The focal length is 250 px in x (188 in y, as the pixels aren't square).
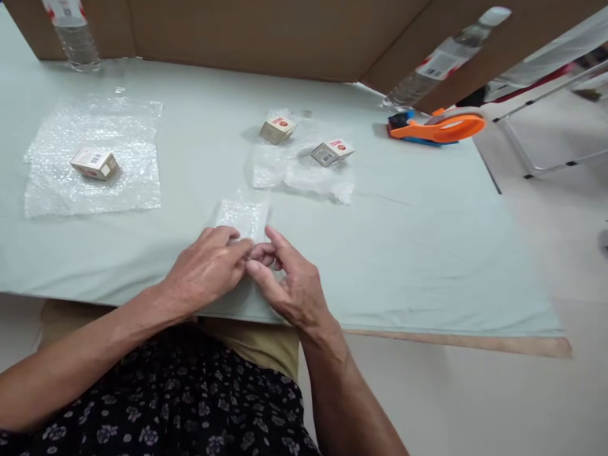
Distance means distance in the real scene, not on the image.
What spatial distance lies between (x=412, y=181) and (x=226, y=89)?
456mm

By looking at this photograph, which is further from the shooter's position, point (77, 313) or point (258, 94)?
point (258, 94)

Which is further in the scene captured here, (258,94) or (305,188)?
(258,94)

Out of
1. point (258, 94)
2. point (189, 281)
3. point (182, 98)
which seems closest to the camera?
point (189, 281)

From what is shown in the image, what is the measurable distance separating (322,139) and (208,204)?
1.004 ft

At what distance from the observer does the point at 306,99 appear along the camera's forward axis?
577mm

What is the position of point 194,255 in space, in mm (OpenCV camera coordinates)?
(-112, 41, 248)

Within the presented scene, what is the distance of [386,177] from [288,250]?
0.34m

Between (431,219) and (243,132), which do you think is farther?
(431,219)

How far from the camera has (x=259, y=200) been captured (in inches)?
16.30

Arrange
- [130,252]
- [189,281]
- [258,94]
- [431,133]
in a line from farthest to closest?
[431,133] > [258,94] > [130,252] > [189,281]

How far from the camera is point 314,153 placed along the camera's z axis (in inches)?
19.72

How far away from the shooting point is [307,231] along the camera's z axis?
429 millimetres

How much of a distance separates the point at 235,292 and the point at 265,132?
0.38m

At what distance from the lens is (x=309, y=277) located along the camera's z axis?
0.29 meters

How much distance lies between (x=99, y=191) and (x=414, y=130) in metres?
0.63

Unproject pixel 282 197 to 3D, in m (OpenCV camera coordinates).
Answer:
(-0.036, -0.069, 0.445)

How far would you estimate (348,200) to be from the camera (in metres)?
0.49

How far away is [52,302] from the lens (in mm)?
332

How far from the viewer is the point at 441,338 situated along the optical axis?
0.47 m

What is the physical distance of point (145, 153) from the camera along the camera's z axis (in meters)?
0.35

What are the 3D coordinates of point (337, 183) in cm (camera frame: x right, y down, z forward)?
(5.6, -10.6, 48.9)

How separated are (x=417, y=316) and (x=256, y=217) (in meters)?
0.29
